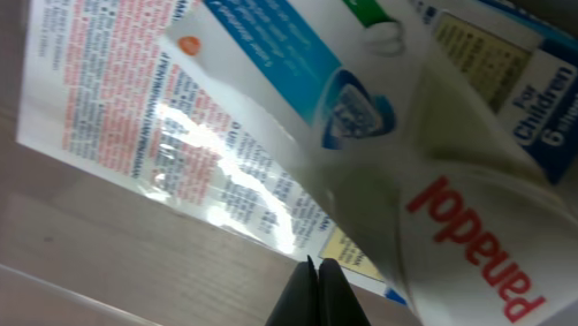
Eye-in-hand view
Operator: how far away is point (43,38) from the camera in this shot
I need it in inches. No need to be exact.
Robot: 5
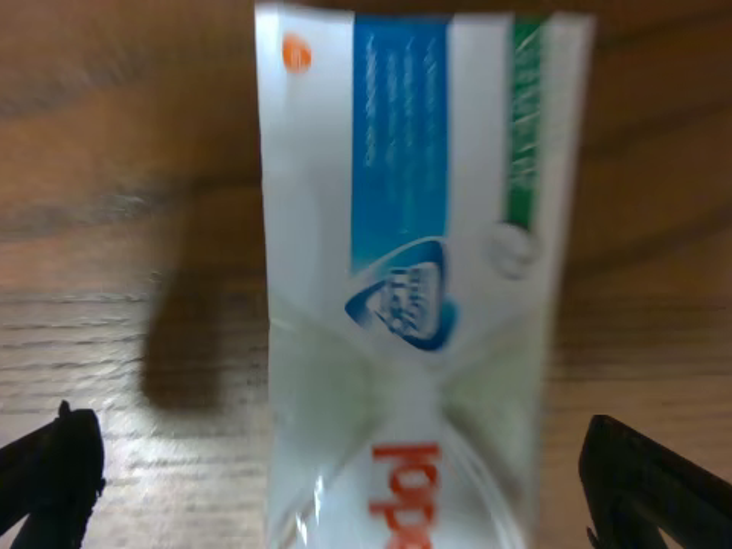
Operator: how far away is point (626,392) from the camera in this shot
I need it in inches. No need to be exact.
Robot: 5
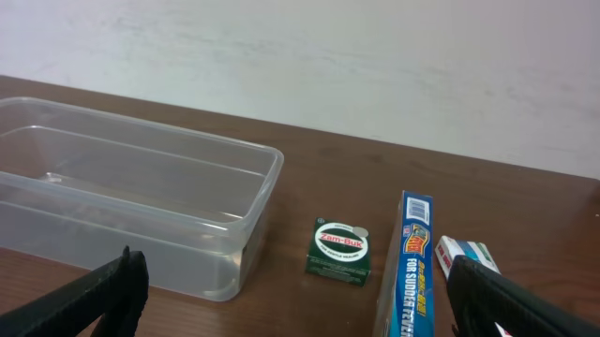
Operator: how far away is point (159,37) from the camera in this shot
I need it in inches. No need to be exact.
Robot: 22
